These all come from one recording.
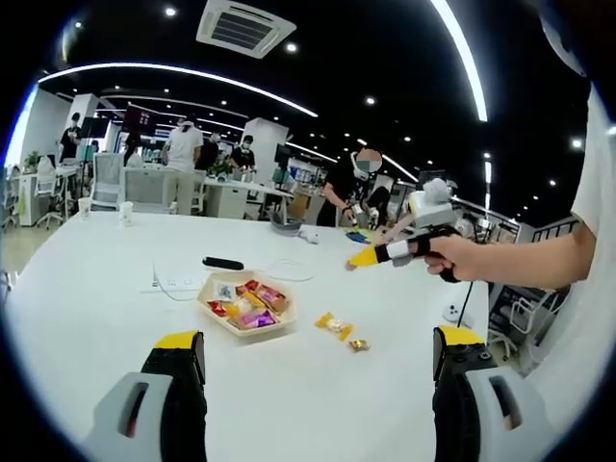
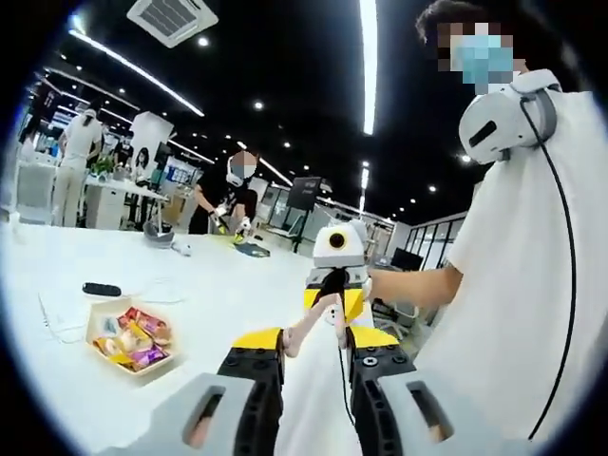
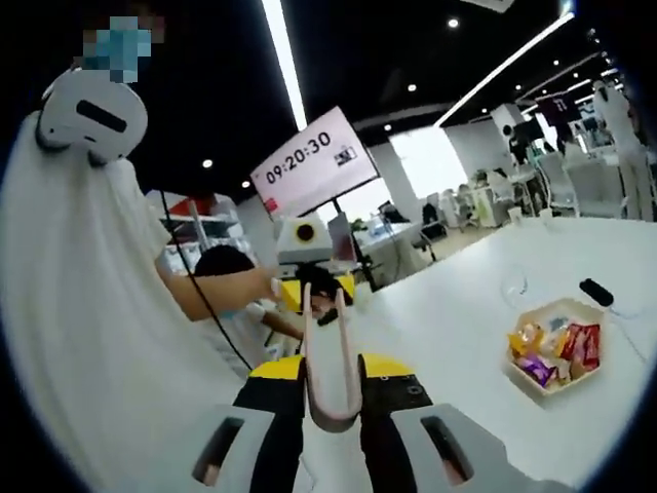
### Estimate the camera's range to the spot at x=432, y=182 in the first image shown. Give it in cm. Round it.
around 27 centimeters

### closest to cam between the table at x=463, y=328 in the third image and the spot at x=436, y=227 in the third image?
the table at x=463, y=328 in the third image

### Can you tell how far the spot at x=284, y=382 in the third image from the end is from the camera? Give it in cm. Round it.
around 25 centimeters

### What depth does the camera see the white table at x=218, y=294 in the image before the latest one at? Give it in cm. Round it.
around 59 centimeters

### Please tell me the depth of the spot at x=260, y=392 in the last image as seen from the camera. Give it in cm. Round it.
around 7 centimeters

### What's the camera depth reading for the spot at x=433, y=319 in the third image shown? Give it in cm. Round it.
around 49 centimeters

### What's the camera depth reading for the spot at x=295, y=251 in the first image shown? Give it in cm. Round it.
around 82 centimeters

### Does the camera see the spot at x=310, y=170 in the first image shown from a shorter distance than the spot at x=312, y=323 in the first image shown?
no

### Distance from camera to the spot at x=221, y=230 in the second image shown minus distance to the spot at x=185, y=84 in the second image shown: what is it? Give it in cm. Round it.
around -107 centimeters

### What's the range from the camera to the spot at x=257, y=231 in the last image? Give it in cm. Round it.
around 477 centimeters

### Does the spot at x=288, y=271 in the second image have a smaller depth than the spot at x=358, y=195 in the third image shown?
yes

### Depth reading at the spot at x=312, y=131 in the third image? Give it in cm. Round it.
around 82 centimeters

